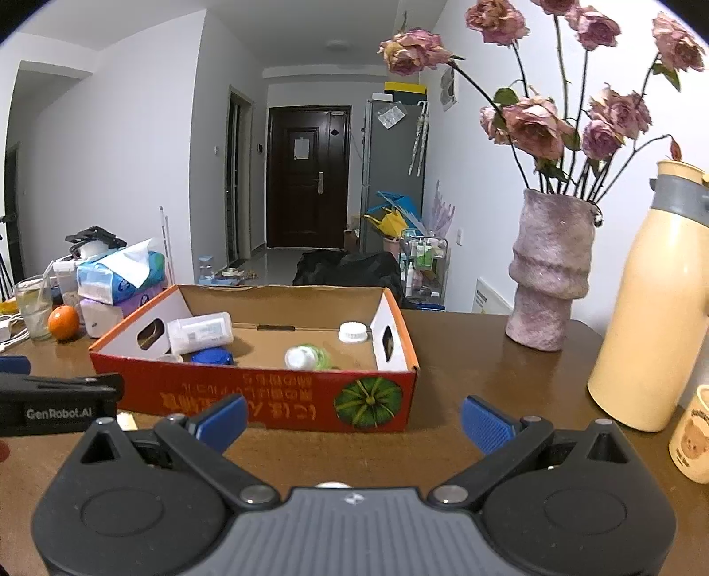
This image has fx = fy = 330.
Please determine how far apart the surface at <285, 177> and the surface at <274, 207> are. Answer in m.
0.453 m
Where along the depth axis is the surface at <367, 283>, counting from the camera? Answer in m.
1.537 m
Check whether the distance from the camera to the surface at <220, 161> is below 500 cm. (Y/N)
Y
